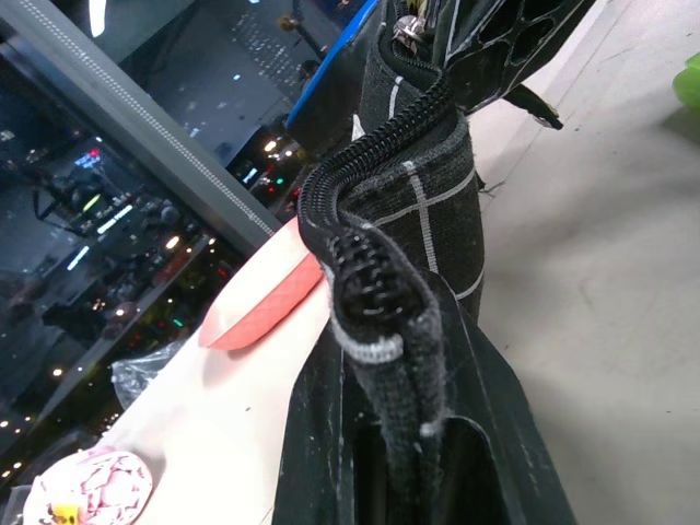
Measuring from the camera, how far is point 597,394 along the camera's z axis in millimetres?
117

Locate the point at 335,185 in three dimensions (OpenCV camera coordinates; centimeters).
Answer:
(-0.3, -1.6, 8.5)

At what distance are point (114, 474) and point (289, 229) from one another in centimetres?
25.8

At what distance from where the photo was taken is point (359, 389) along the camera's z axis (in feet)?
0.204

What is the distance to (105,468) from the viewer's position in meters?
0.267

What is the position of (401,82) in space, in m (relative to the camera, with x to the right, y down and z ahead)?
(0.013, -0.044, 0.103)

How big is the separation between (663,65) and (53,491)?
43.4 cm

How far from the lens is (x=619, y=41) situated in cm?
26.3

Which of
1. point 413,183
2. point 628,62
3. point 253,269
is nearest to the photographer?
point 413,183

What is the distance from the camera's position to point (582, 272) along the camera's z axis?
15.2 centimetres

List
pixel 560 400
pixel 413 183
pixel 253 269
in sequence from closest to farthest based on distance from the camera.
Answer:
pixel 413 183
pixel 560 400
pixel 253 269

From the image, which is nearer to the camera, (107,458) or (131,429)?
(107,458)

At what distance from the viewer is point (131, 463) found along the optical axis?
0.282m

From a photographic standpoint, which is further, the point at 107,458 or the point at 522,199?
the point at 107,458

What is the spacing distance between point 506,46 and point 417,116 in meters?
0.027

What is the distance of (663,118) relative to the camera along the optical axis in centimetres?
18.1

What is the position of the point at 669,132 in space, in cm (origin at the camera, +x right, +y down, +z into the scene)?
(13.0, -5.4, 17.2)

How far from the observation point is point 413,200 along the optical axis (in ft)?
0.305

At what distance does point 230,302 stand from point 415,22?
351 mm

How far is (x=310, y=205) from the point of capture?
8.1 cm

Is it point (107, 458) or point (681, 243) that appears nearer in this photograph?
point (681, 243)

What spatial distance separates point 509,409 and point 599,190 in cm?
15.0

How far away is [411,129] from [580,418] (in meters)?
0.089
